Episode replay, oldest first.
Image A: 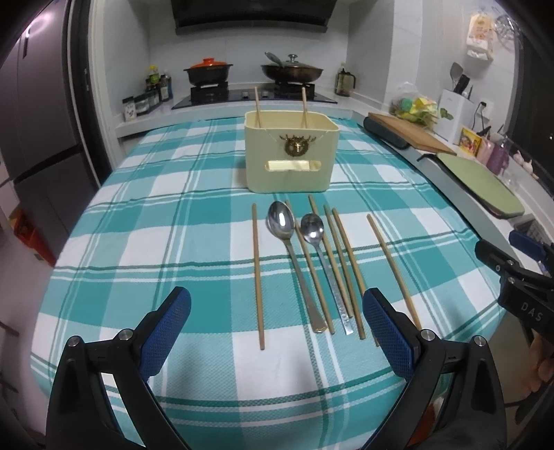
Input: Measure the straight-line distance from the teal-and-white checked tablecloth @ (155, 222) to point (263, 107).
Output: about 631 mm
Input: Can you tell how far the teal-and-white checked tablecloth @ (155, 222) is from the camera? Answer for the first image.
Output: about 319 mm
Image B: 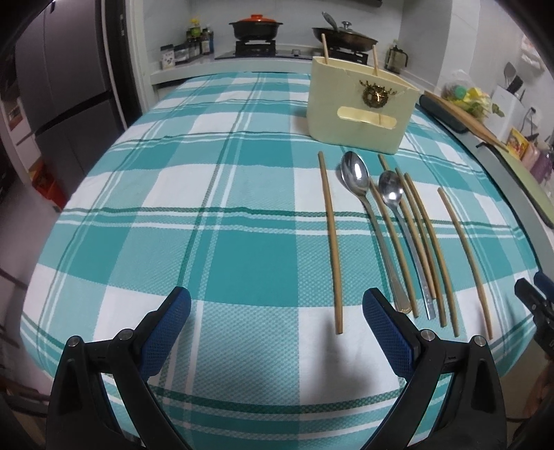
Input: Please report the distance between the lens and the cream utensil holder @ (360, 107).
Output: about 245 mm
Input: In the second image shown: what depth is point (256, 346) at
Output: about 132 mm
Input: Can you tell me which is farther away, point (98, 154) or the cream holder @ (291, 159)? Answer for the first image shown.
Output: point (98, 154)
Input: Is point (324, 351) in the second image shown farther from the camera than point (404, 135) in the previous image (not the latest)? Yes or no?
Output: no
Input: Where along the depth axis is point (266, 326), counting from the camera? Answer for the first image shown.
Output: about 209 mm
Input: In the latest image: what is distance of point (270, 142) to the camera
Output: about 294 mm
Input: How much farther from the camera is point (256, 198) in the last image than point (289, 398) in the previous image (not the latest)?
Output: 71 mm
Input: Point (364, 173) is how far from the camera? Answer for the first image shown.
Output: about 454 mm
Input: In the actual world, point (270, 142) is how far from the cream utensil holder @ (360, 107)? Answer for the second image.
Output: about 140 mm
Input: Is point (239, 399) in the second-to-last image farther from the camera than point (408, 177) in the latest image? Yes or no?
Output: no
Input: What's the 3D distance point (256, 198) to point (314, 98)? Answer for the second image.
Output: about 179 mm
